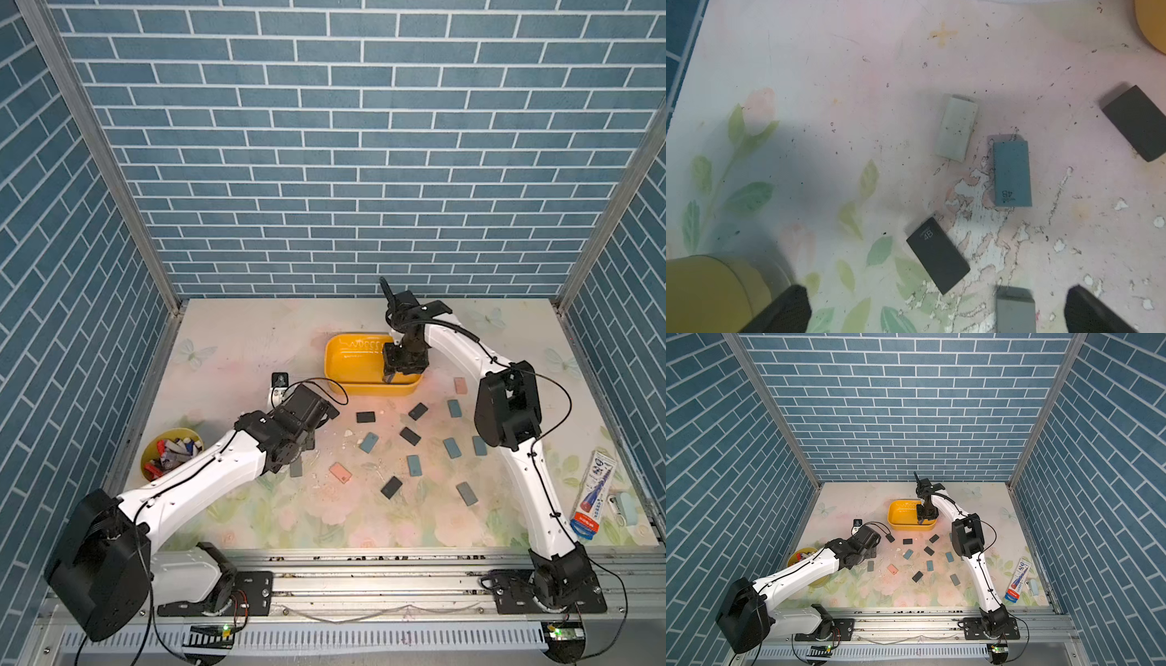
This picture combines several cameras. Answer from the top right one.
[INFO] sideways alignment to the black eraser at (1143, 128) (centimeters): right 13.6
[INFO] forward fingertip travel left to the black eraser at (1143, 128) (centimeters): 9.9
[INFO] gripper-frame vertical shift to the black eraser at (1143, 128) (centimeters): up 0.6
